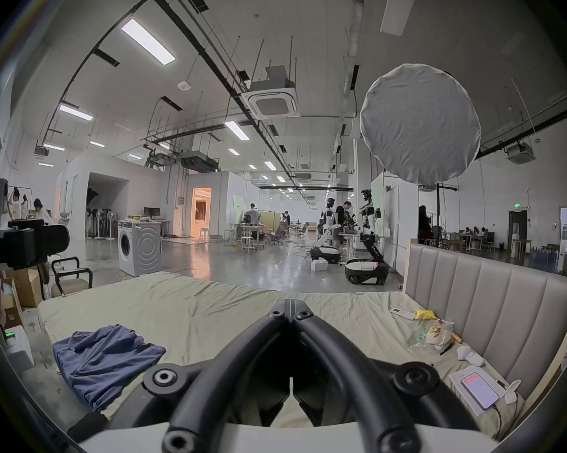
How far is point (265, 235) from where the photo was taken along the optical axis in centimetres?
720.8

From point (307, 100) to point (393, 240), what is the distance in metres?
5.296

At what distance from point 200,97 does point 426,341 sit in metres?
7.509

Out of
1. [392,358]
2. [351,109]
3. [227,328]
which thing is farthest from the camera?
[351,109]

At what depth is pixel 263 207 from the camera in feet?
26.693

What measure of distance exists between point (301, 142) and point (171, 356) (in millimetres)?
8839

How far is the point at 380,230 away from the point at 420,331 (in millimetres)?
3310

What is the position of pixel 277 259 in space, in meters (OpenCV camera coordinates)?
(-0.170, 0.848, 4.711)

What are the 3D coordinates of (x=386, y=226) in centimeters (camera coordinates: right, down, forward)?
(223.2, 1.3, 356.7)

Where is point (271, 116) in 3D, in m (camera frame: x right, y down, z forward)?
(-0.273, -2.411, 3.549)

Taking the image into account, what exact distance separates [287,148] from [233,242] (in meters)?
5.154

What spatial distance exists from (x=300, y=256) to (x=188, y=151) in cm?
590.7

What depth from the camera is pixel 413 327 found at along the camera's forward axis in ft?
1.975

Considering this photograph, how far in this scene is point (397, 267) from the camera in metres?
3.029

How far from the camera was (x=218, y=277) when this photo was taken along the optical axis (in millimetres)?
2906

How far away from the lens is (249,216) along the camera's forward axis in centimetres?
663.2

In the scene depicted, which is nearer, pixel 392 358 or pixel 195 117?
pixel 392 358

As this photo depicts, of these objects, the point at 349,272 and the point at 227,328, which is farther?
the point at 349,272

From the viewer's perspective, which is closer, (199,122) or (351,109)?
(351,109)

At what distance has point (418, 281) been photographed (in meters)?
0.870

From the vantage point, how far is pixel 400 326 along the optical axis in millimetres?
644

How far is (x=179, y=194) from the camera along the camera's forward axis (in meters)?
7.309

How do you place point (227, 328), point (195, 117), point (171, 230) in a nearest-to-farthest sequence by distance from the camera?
point (227, 328), point (195, 117), point (171, 230)
